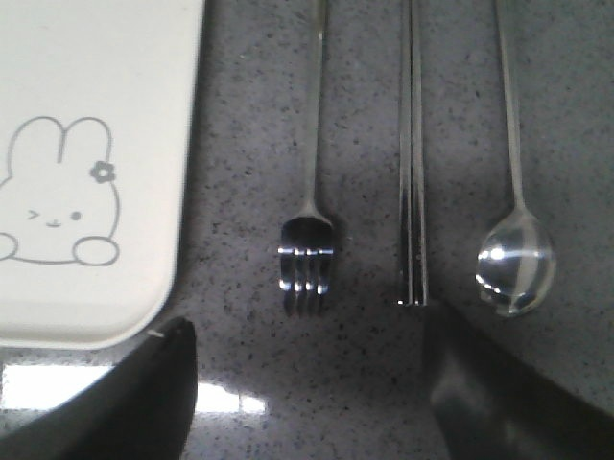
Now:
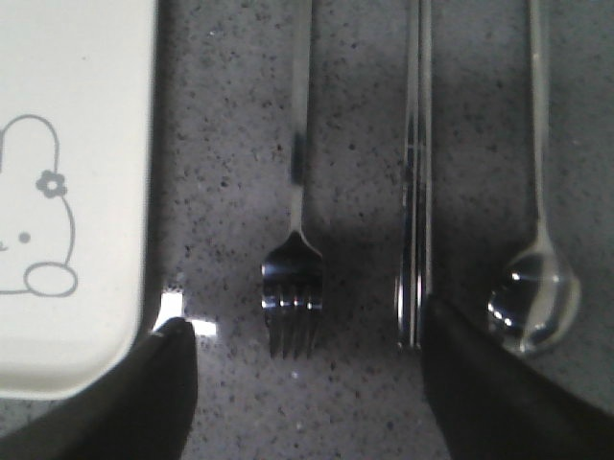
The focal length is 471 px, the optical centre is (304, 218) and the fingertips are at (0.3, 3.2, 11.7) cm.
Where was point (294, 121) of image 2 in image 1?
[308, 122]
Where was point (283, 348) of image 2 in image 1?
[296, 311]
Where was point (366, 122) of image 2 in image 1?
[367, 123]
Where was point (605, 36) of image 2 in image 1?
[563, 57]
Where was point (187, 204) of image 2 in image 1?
[216, 189]
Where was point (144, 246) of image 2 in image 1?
[179, 222]
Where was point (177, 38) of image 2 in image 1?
[213, 60]
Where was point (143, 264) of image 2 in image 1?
[177, 238]
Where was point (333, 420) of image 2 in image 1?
[342, 375]
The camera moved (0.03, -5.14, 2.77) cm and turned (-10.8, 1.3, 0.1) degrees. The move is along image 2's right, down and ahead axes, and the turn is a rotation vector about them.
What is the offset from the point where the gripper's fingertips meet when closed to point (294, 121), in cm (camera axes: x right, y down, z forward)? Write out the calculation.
Match in image 1: (308, 122)
Lens distortion: small
With the camera's turn undone = (308, 122) rotated by (10.8, -1.3, -0.1) degrees = (297, 25)
Parallax in y = 25 - 121 = -96 px
Pixels from centre = 25 - 218 = -193 px
Depth = (focal length · move down - pixels from centre · move ahead) / parallax = (471 · (-5.14) - (-193) · 2.77) / (-96) = (-2420.94 - (-534.61)) / (-96) = -1886.33 / (-96) = 19.6 cm
Right of the camera = (x - centre x) · depth / focal length = (294 - 304) · 19.6 / 471 = -0.4 cm
Down from the camera = (y - centre y) · depth / focal length = (121 - 218) · 19.6 / 471 = -4.0 cm
From the fingertips = (right, down, depth) - fingertips = (-0.4, -4.0, 19.6) - (0.3, 3.2, 11.7) = (-0.7, -7.2, 7.9) cm
Would the fingertips close on that exact spot? no
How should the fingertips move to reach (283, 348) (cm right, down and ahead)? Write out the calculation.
Match in image 1: (296, 311)
Lens distortion: small
With the camera's turn undone = (296, 311) rotated by (10.8, -1.3, -0.1) degrees = (286, 221)
Parallax in y = 221 - 348 = -127 px
Pixels from centre = 221 - 218 = 3 px
Depth = (focal length · move down - pixels from centre · move ahead) / parallax = (471 · (-5.14) - 3 · 2.77) / (-127) = (-2420.94 - 8.31) / (-127) = -2429.25 / (-127) = 19.1 cm
Right of the camera = (x - centre x) · depth / focal length = (283 - 304) · 19.1 / 471 = -0.9 cm
Down from the camera = (y - centre y) · depth / focal length = (348 - 218) · 19.1 / 471 = 5.3 cm
From the fingertips = (right, down, depth) - fingertips = (-0.9, 5.3, 19.1) - (0.3, 3.2, 11.7) = (-1.2, 2.1, 7.4) cm
Would the fingertips close on that exact spot? no
